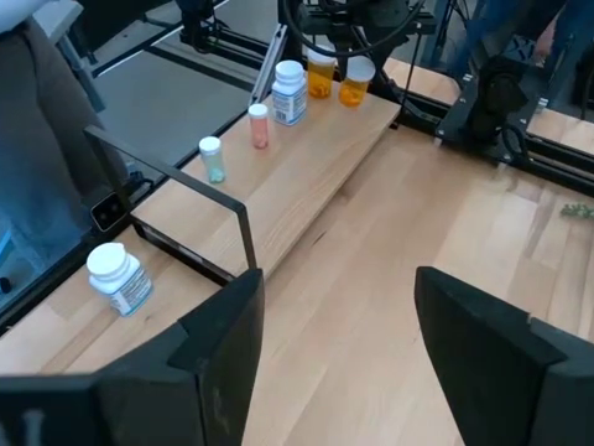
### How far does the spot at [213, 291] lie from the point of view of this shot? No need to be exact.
49 cm.

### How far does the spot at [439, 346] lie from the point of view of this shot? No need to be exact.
9 cm.

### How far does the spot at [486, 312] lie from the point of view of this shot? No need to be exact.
8 cm.

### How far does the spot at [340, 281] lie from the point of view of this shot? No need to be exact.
50 cm.

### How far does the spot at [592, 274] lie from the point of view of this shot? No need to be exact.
50 cm.

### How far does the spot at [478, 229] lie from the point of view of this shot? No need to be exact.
54 cm.

